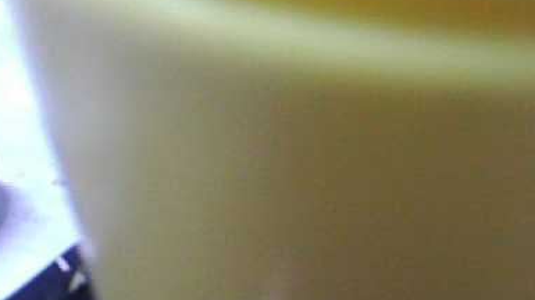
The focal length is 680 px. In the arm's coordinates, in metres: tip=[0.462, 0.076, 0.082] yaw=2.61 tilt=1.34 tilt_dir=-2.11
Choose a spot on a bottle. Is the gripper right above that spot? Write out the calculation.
Bottle: at (398, 197)
Where the gripper would land: (327, 284)
Gap right in the picture ≈ 0.008 m
Gap up in the picture ≈ -0.015 m (as if seen from straight overhead; perspective puts the point's pixel above the landing spot)
Picture right, in the arm's axes = (cos(yaw), sin(yaw)) = (cos(2.61), sin(2.61)) = (-0.862, 0.507)
Picture up, in the arm's axes = (-sin(yaw), cos(yaw)) = (-0.507, -0.862)
Move = gap right × picture right + gap up × picture up = 0.008 × (-0.862, 0.507) + (-0.015) × (-0.507, -0.862) = (0.001, 0.017) m
Target = tip + move = (0.462, 0.076) + (0.001, 0.017) = (0.463, 0.093) m
Length of the move = √(0.001² + 0.017²) = 0.017 m
Lined up (within 0.02 m)? 0.017 < 0.02, so yes
